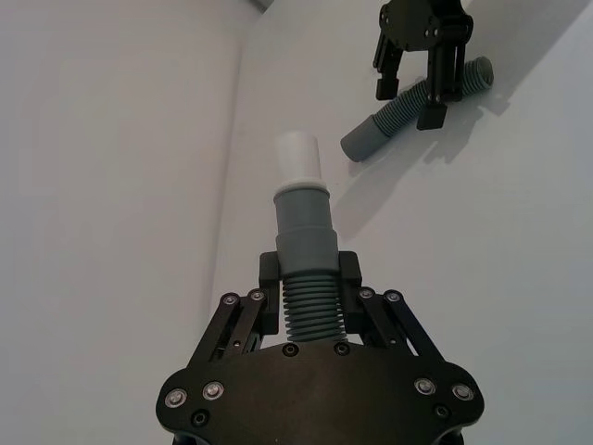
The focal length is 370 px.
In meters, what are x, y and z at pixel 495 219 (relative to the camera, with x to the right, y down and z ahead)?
(0.136, -0.003, 0.247)

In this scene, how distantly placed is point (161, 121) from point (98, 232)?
24.3cm

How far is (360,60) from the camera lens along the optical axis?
0.484m

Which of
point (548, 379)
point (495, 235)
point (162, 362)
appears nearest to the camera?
point (548, 379)

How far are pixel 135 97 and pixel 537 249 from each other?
0.616 m

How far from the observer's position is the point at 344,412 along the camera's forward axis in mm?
101

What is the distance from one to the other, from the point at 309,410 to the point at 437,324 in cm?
16.1

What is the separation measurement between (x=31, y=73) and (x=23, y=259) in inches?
10.92

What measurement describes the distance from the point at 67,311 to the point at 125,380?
0.107 m

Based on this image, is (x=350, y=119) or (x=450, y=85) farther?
(x=350, y=119)

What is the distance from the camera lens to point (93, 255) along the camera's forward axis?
464 mm

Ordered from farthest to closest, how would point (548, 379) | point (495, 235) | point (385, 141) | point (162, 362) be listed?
point (162, 362)
point (385, 141)
point (495, 235)
point (548, 379)

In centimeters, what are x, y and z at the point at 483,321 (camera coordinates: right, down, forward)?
(11.3, 5.9, 21.8)

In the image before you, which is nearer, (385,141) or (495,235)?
(495,235)

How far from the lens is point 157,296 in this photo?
1.650 ft

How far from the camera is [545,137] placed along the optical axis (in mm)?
251

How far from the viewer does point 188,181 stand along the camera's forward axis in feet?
2.047

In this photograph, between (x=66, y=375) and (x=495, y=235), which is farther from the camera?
(x=66, y=375)

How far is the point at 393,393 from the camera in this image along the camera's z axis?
105 mm

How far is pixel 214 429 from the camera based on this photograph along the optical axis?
0.096 m

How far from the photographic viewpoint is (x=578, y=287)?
7.71 inches

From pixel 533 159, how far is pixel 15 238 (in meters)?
0.516

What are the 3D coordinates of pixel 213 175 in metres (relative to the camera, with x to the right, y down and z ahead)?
(-0.149, -0.088, 0.664)
